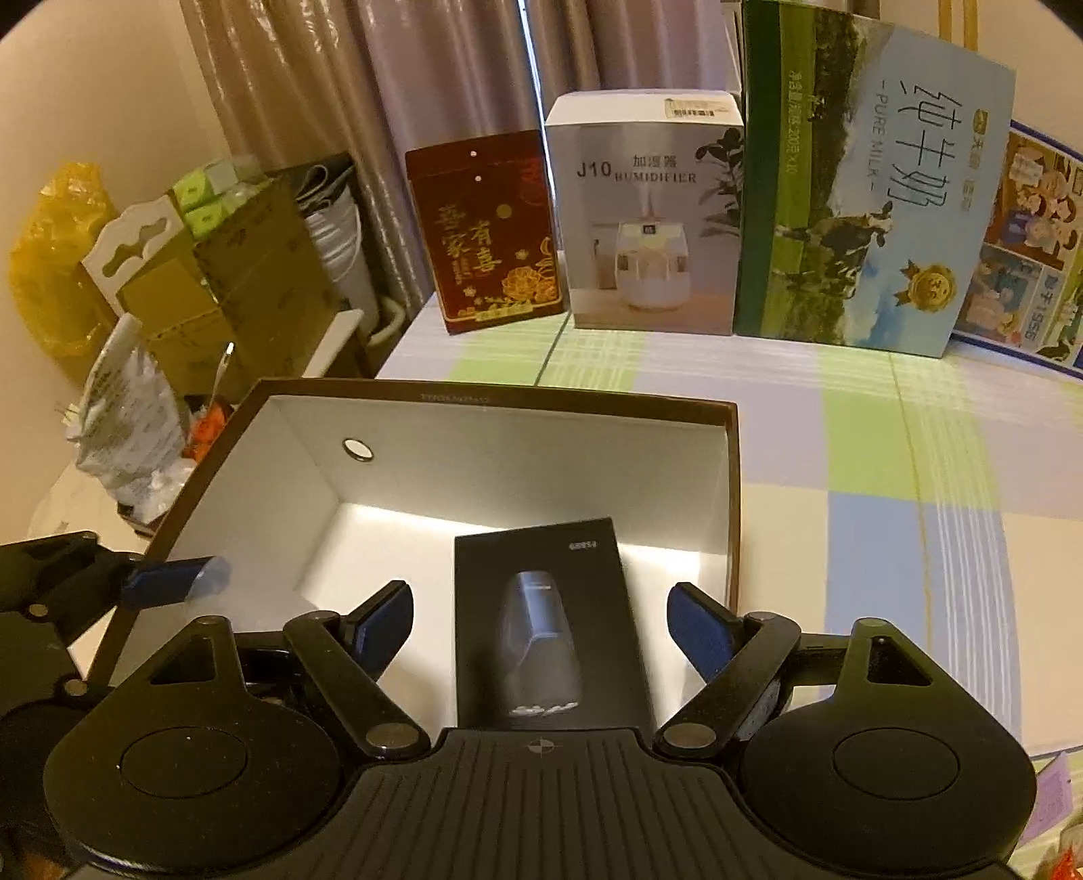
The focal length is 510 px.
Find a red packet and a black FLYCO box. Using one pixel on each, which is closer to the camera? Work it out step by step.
Red packet: at (479, 193), depth: about 33.3 cm
Black FLYCO box: at (547, 643), depth: about 20.1 cm
Comparison: 20.1 < 33.3
Answer: black FLYCO box
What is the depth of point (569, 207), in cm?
32.3
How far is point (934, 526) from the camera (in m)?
0.25
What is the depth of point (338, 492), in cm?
31.4
